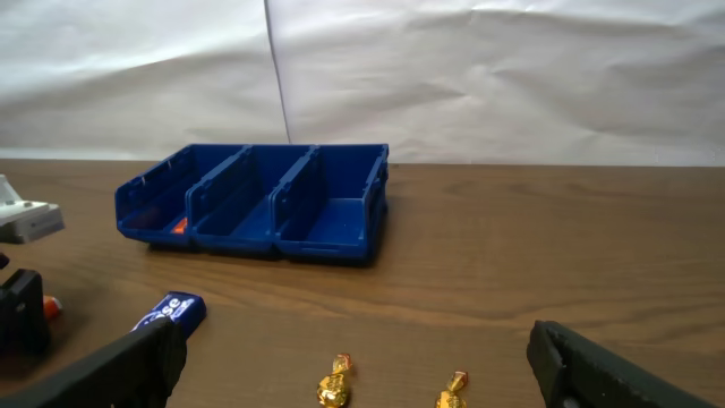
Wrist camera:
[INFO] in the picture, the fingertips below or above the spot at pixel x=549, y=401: above
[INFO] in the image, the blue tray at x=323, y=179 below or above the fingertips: above
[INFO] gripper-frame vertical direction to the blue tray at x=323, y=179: down
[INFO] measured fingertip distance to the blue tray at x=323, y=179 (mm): 399
